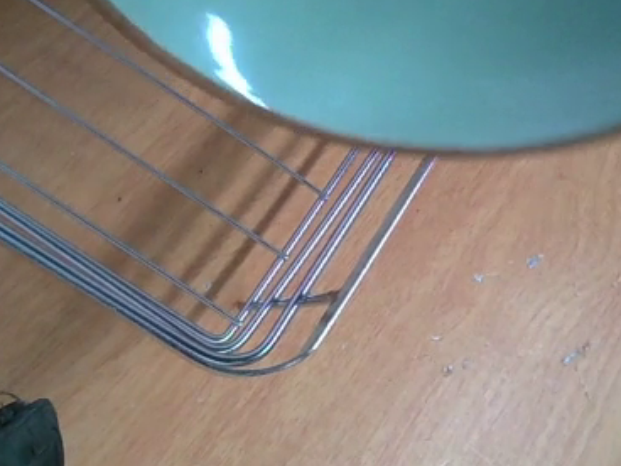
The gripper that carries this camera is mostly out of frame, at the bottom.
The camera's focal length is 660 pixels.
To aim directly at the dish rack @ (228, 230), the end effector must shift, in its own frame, down.
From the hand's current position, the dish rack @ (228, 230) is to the left.
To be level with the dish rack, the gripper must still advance 17.0 centimetres.
